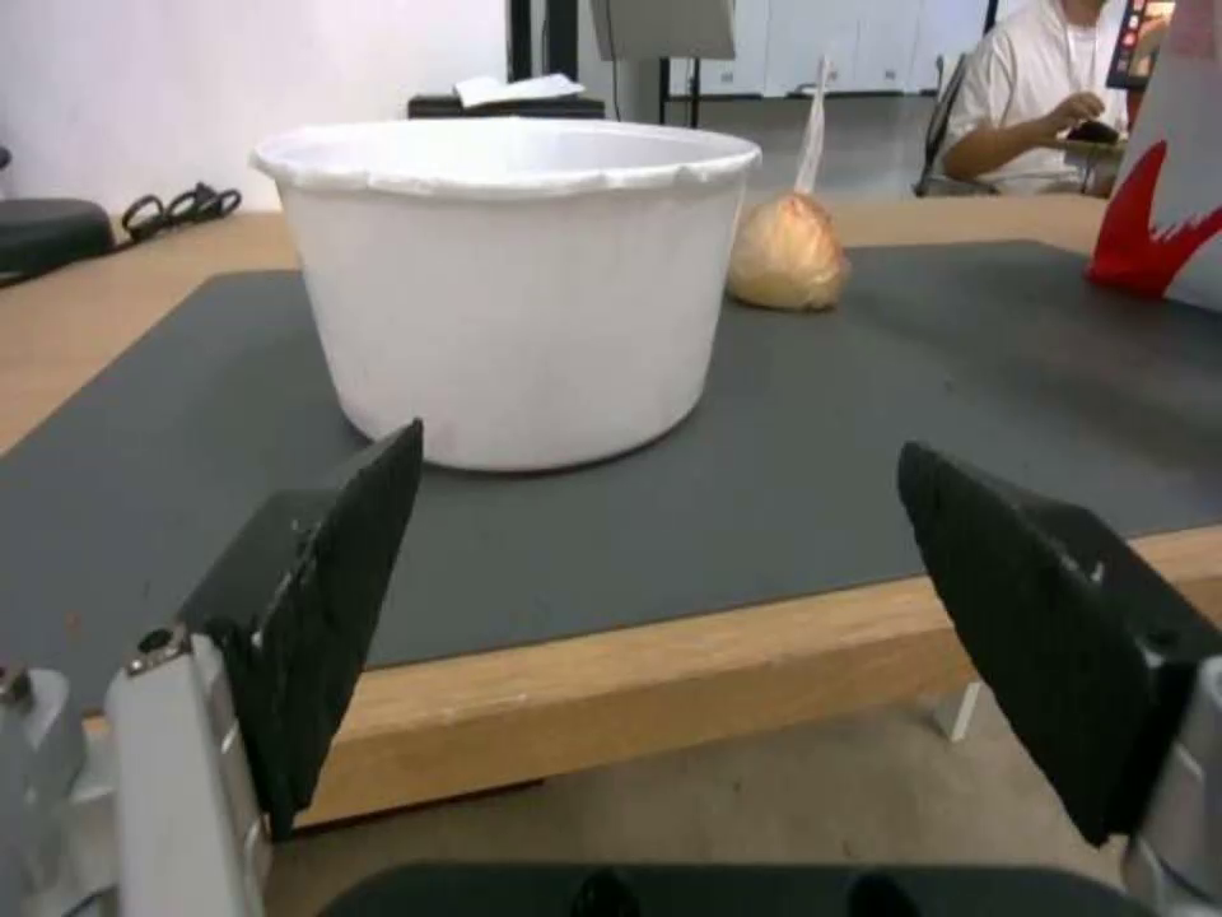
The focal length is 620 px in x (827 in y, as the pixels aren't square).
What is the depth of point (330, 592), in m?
0.093
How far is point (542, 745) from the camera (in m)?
0.187
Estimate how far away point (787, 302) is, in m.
0.437
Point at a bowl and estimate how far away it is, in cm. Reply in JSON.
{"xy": [511, 280], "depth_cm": 22.6}
